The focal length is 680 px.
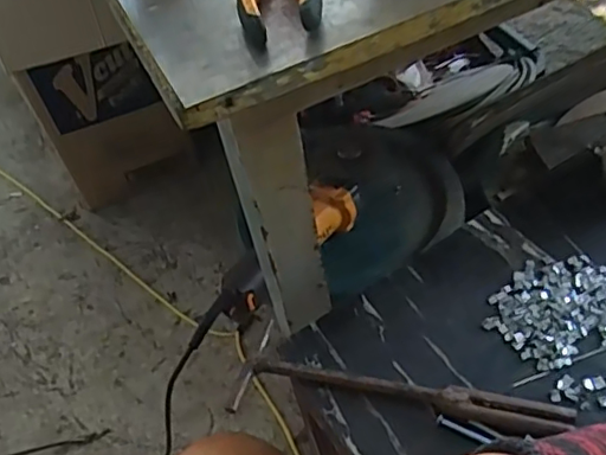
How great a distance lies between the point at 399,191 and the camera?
0.931m

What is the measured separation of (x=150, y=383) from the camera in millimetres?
1176

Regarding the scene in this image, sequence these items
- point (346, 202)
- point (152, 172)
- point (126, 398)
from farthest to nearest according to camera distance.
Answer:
point (152, 172) → point (126, 398) → point (346, 202)

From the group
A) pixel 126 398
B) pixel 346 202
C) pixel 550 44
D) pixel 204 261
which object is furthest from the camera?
pixel 550 44

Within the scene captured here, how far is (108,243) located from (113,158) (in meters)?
0.174

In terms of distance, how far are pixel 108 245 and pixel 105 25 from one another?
459 mm

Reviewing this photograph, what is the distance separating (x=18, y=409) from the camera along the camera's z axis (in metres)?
1.168

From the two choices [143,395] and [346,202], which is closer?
[346,202]

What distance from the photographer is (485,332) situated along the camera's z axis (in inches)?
18.98

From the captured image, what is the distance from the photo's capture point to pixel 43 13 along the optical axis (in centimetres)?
107.1

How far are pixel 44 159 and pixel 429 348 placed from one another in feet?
4.239

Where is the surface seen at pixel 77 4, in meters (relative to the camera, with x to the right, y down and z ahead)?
(-0.349, -0.345, 1.089)

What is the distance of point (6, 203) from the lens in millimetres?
1500

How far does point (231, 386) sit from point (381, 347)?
2.455ft

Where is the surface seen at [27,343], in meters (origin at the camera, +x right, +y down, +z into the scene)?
(-0.505, 0.212, 1.259)

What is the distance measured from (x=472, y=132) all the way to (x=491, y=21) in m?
0.430

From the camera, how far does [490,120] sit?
94.8cm

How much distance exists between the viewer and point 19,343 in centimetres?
125.4

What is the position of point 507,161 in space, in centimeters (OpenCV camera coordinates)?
(28.8, -9.2, 96.0)

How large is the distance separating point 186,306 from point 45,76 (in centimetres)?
46.7

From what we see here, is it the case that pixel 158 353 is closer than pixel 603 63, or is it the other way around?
pixel 603 63

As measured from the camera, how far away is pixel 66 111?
4.160 feet

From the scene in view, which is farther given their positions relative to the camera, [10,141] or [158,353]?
[10,141]
